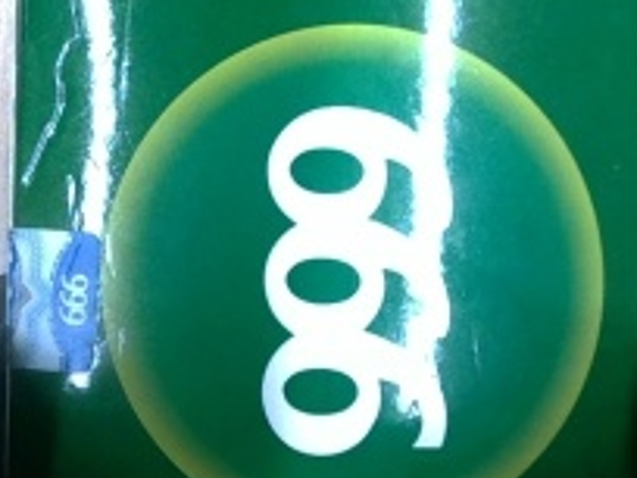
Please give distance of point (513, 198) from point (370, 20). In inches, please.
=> My estimate is 1.0 inches.
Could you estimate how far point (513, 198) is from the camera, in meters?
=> Maybe 0.079 meters.
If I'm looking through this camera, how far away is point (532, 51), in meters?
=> Point (532, 51) sits about 0.080 meters away.
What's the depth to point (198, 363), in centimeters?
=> 7.5 centimeters.
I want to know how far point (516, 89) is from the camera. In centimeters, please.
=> I'd estimate 8.0 centimeters.
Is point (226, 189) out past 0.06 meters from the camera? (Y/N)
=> Y.
